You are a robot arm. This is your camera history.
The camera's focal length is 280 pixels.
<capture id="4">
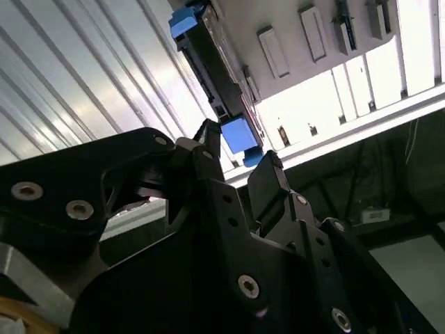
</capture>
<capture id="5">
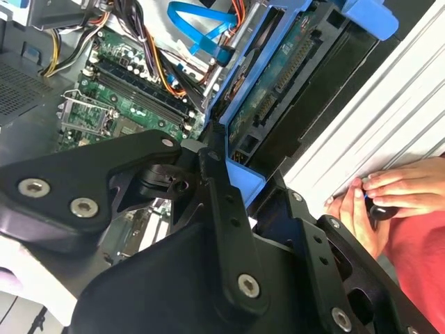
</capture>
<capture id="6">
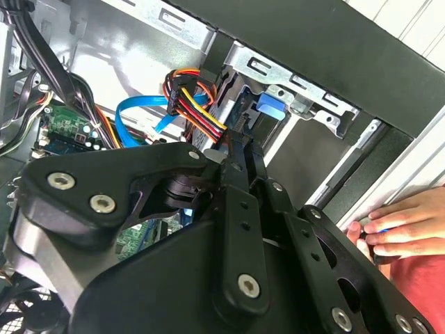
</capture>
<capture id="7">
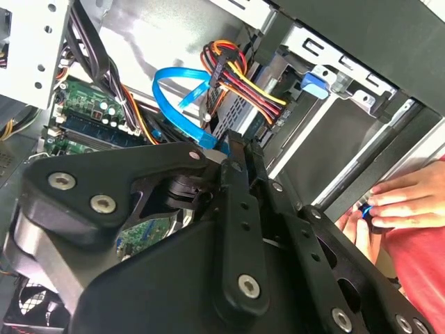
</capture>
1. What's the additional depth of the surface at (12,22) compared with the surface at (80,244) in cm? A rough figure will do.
6 centimetres
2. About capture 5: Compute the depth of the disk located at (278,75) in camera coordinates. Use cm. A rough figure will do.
12 centimetres
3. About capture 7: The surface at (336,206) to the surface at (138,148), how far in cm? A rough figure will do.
17 centimetres
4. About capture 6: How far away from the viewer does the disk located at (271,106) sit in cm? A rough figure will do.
16 centimetres
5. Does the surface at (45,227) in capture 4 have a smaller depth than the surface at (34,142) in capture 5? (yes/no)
yes
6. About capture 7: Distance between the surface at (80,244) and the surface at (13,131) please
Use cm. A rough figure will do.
31 centimetres
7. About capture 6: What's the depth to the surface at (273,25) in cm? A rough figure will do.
13 centimetres
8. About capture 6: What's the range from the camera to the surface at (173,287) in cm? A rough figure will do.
7 centimetres
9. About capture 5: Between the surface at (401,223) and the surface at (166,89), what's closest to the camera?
the surface at (166,89)
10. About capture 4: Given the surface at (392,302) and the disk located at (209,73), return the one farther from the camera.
the disk located at (209,73)
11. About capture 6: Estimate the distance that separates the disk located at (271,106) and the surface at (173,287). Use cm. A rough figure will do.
12 centimetres
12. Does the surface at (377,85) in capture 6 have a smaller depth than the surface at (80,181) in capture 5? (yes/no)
no
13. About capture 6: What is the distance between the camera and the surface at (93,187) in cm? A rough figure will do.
8 centimetres
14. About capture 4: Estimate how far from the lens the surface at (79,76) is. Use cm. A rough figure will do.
34 centimetres
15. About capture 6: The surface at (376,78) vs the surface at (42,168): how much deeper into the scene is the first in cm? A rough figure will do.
7 centimetres
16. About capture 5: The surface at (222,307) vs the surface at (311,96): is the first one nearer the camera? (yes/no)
yes
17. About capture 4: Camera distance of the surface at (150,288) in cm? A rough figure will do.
6 centimetres
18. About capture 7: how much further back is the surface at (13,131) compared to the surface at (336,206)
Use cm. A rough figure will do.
9 centimetres
